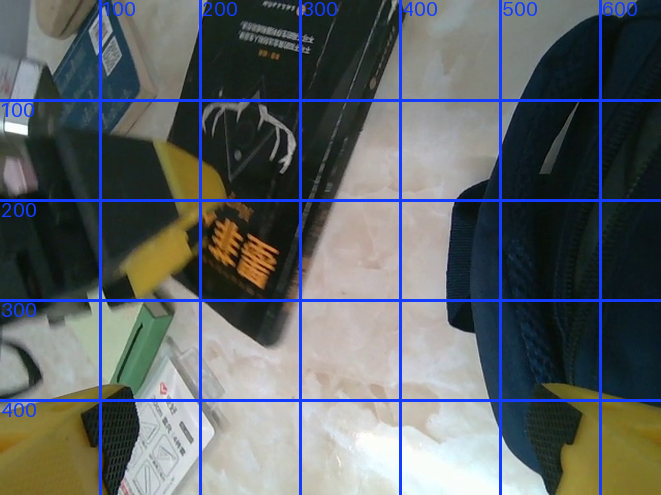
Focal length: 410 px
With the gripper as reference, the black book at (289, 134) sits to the left.
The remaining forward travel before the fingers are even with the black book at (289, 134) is 7.0 inches.
